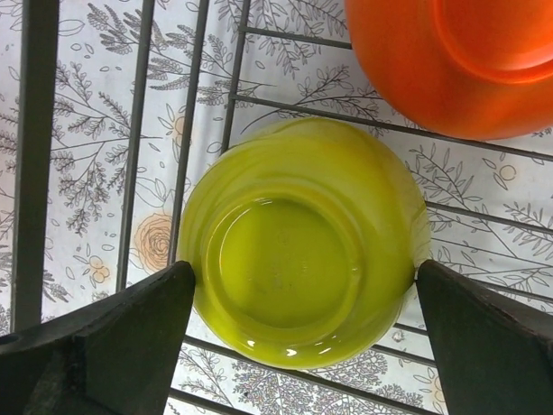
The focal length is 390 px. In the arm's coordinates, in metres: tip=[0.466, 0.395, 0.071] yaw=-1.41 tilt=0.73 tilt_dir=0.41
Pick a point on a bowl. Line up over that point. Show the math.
Bowl: at (305, 236)
Spot straight below the gripper: (305, 268)
Gap right in the picture ≈ 0.002 m
Gap up in the picture ≈ 0.015 m
Picture right, in the arm's axes = (cos(yaw), sin(yaw)) = (cos(-1.41), sin(-1.41)) = (0.160, -0.987)
Picture up, in the arm's axes = (-sin(yaw), cos(yaw)) = (0.987, 0.160)
Move = gap right × picture right + gap up × picture up = 0.002 × (0.160, -0.987) + 0.015 × (0.987, 0.160) = (0.015, 0.000) m
Target = tip + move = (0.466, 0.395) + (0.015, 0.000) = (0.481, 0.395) m
Distance to move = √(0.015² + 0.000²) = 0.015 m
Lined up before the move (within 0.02 m)? 0.015 < 0.02, so yes
